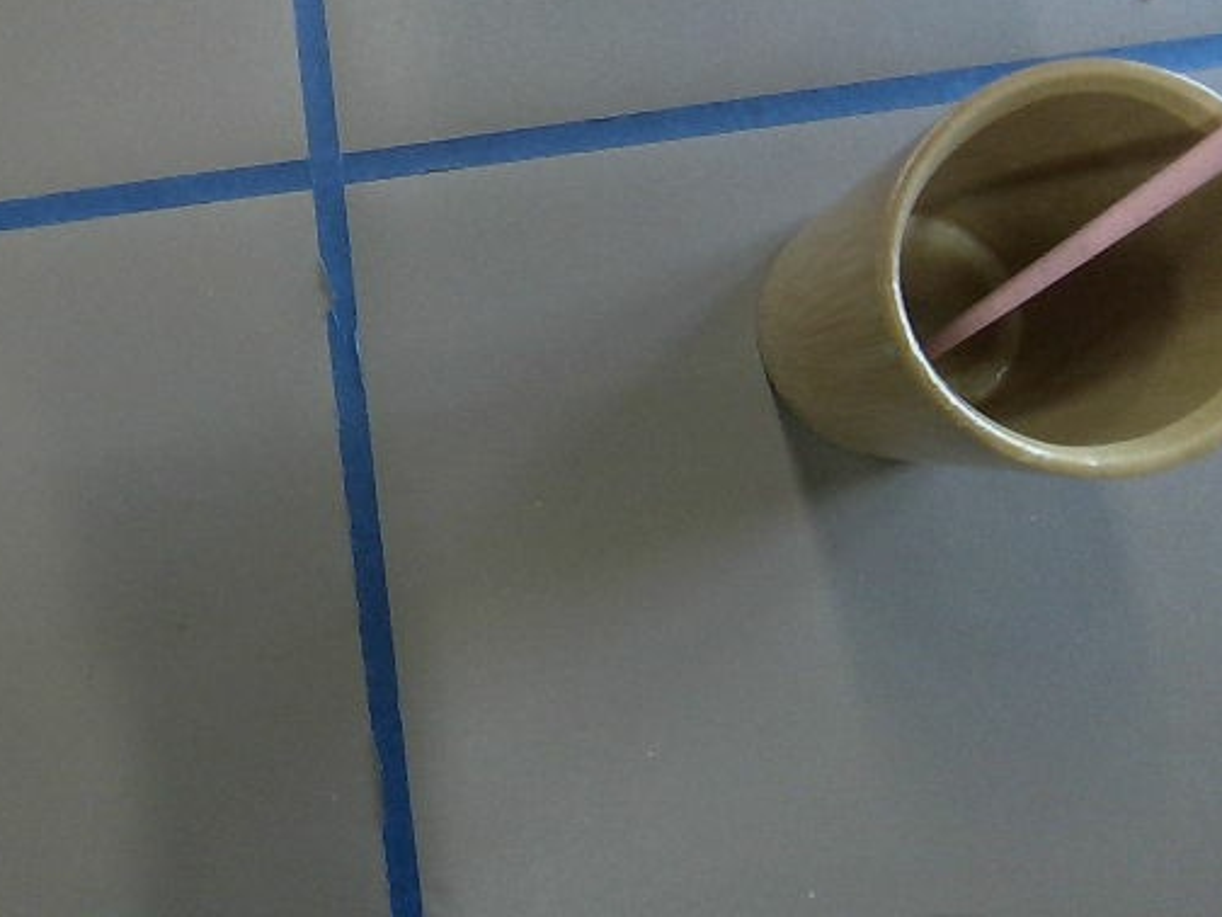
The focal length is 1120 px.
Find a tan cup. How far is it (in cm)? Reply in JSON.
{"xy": [1111, 377], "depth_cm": 27.5}
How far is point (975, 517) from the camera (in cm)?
34.3
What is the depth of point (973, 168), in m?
0.289
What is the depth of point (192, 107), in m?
0.367
